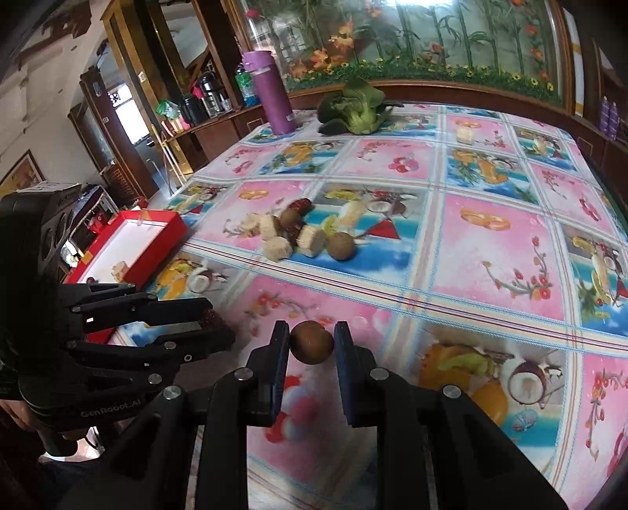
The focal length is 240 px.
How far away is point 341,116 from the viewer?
0.369 metres

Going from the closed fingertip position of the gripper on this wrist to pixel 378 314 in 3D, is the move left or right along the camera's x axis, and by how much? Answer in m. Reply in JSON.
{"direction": "right", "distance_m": 0.045}

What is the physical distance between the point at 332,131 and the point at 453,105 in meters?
0.297

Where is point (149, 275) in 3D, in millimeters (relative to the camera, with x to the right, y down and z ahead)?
(-195, 13, 245)

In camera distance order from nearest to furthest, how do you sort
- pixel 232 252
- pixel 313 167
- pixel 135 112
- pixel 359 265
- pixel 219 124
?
pixel 359 265
pixel 232 252
pixel 313 167
pixel 219 124
pixel 135 112

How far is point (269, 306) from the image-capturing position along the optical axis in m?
0.186

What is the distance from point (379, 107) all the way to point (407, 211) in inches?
10.54

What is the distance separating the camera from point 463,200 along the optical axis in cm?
20.8

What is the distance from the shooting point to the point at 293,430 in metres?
0.118

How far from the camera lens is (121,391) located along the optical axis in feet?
0.232

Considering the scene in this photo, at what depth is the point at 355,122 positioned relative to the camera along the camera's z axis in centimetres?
35.5

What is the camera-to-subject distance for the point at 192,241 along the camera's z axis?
0.935 ft

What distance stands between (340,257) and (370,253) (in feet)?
0.085

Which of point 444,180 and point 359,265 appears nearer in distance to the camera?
point 359,265

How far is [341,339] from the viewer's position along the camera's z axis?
0.101 metres

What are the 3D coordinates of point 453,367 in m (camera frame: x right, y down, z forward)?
(0.086, 0.062, 0.119)

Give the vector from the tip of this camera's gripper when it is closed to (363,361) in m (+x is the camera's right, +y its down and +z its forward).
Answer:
(0.019, 0.000, -0.043)

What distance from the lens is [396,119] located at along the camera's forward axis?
40.1 centimetres

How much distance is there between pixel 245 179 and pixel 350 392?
367 mm

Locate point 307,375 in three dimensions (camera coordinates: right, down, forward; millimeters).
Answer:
(-2, 69, 141)

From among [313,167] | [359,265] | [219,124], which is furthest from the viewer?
[219,124]

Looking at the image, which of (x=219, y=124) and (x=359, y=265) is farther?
(x=219, y=124)

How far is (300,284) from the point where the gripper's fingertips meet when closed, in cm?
6.8

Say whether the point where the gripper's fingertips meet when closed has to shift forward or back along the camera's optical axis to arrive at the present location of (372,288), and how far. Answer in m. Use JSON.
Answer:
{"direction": "forward", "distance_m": 0.044}

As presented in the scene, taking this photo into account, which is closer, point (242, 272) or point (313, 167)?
point (242, 272)

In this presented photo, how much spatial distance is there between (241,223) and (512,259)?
0.288 metres

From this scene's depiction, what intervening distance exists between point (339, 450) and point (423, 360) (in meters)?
0.073
